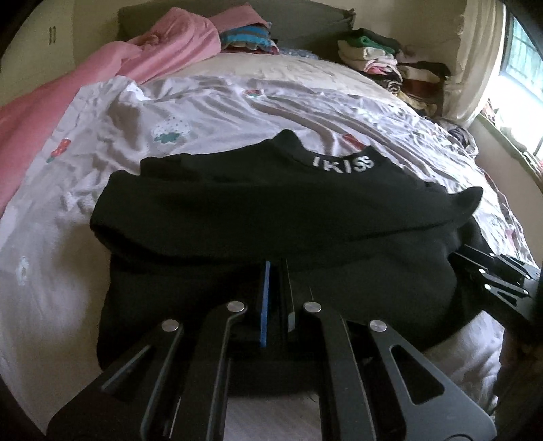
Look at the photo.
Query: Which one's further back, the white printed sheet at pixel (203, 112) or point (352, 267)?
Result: The white printed sheet at pixel (203, 112), it's more distant.
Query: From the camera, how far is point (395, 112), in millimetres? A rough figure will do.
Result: Approximately 506 millimeters.
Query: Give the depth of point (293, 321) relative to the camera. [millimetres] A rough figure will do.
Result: 74 millimeters from the camera.
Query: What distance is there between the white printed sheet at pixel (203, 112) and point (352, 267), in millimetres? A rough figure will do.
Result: It comes to 322 millimeters.
